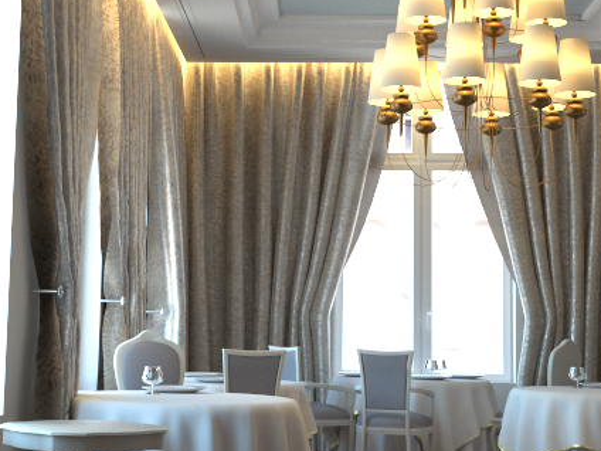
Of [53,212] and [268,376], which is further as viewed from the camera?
[268,376]

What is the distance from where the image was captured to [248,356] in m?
8.97

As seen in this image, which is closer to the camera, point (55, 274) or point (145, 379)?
point (55, 274)

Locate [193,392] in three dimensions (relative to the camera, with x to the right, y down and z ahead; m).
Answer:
(-0.68, 1.06, 8.02)

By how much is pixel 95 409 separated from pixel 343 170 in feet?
21.2

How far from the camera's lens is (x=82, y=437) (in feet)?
18.8

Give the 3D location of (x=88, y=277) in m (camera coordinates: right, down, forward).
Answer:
(-1.62, 0.40, 9.56)

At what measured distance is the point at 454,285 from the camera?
19.9m

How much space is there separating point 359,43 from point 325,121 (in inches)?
45.5

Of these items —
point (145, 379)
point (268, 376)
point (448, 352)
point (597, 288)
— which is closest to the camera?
point (145, 379)

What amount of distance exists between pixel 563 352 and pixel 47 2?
6.26 m

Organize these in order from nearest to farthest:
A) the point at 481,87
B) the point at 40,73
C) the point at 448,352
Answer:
the point at 40,73
the point at 481,87
the point at 448,352

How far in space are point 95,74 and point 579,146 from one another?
6367mm

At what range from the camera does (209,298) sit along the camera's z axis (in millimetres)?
13263

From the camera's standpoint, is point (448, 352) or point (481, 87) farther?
point (448, 352)

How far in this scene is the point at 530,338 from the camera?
12.8 meters

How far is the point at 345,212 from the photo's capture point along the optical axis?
12991 mm

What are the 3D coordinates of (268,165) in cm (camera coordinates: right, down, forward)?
(-34, -63, 1314)

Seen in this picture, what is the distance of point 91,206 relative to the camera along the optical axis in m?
9.60

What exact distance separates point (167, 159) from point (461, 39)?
453 cm

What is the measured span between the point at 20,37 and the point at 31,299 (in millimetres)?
1532

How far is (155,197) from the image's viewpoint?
38.5ft

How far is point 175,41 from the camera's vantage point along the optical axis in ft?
41.7
